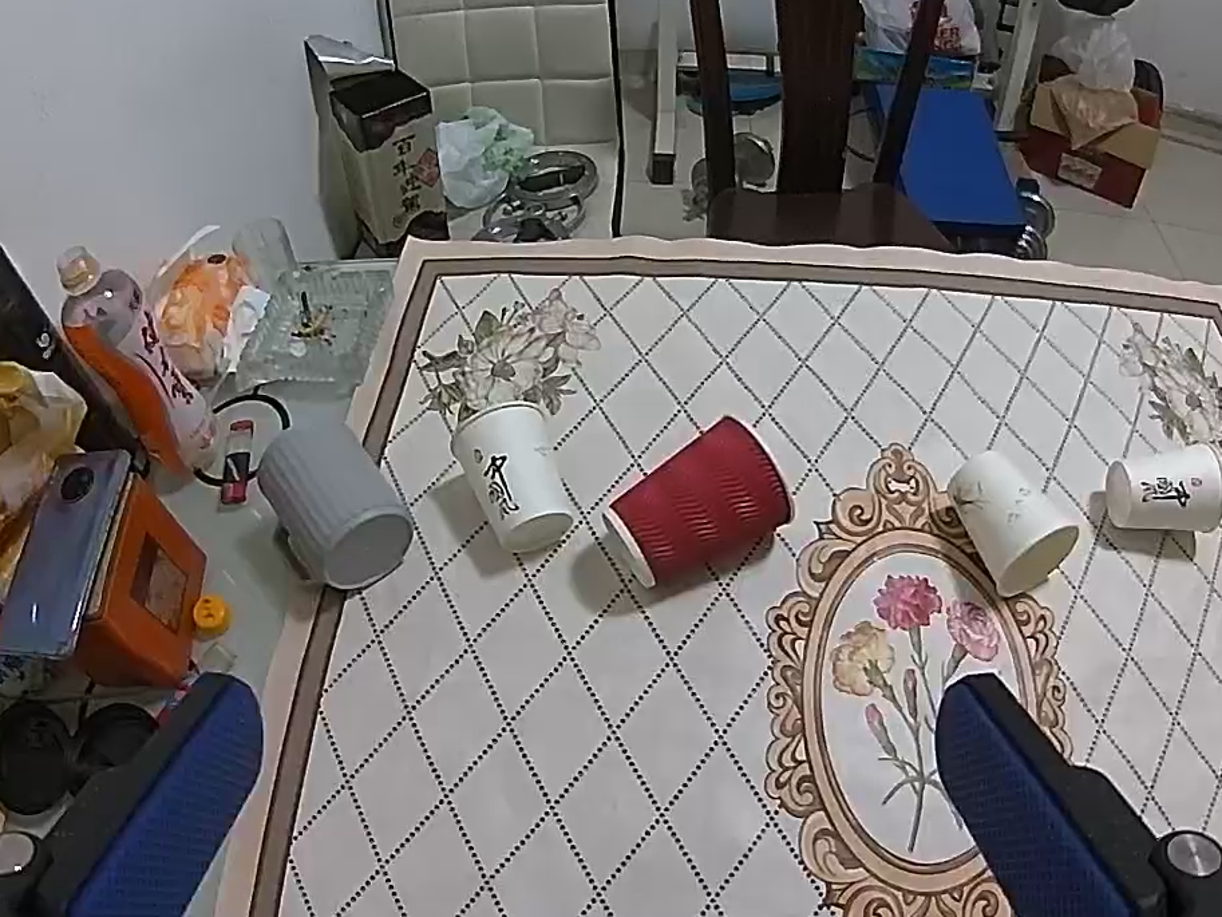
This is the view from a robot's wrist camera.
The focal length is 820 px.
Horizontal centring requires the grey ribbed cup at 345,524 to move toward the right.
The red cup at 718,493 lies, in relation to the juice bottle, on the right side of it in the image.
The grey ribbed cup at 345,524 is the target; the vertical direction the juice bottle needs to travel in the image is down.
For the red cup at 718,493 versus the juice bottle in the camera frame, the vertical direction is down.
